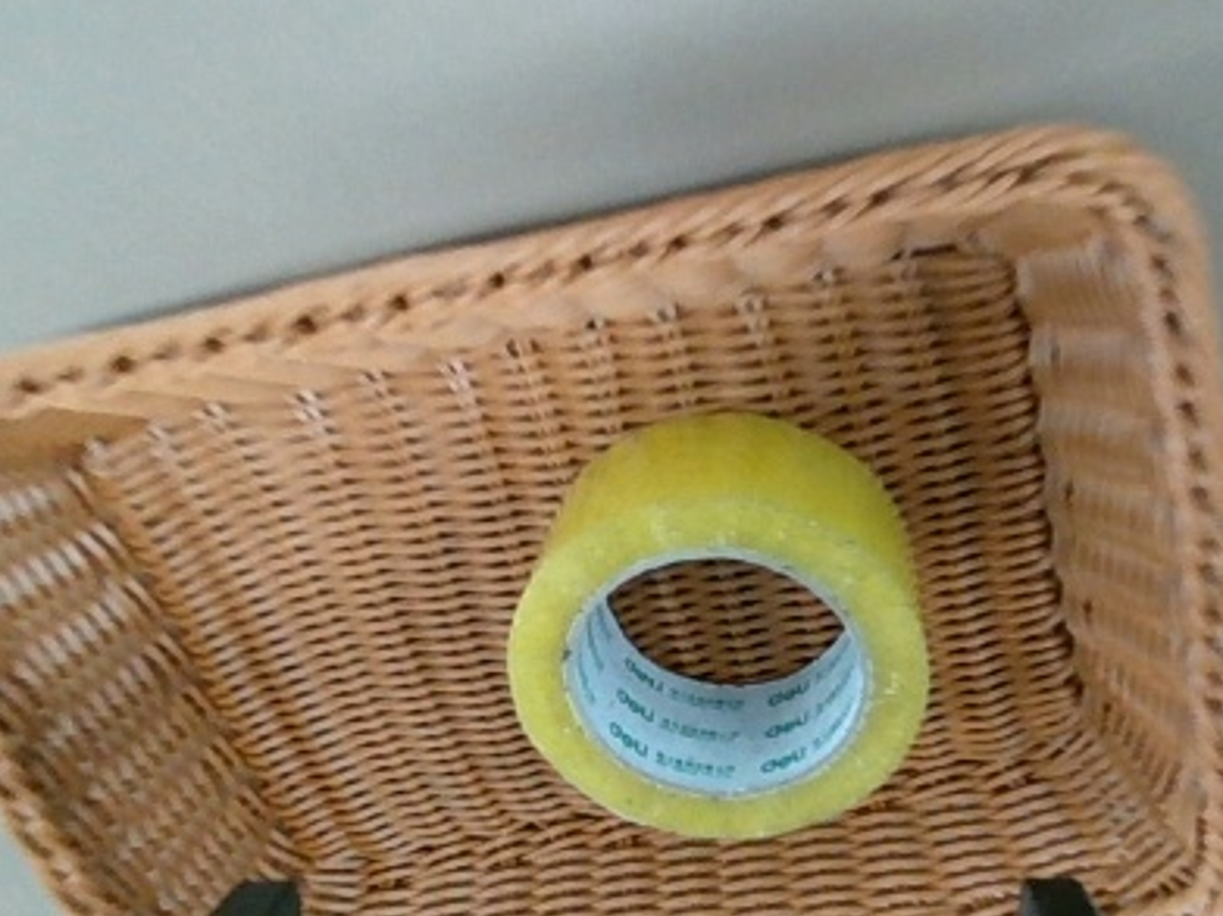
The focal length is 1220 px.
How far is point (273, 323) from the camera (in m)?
0.276
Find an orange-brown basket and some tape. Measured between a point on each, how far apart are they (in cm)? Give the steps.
Orange-brown basket: at (192, 567), depth ≈ 36.6 cm
Tape: at (686, 754), depth ≈ 33.6 cm
Offset in the image plane ≈ 15.9 cm
Depth offset = 36.6 − 33.6 = 3.0 cm
Distance = √(offset in the image plane² + depth offset²) = √(15.9² + 3.0²) = 16.2 cm
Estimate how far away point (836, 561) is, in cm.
28.6
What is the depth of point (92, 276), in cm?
33.2
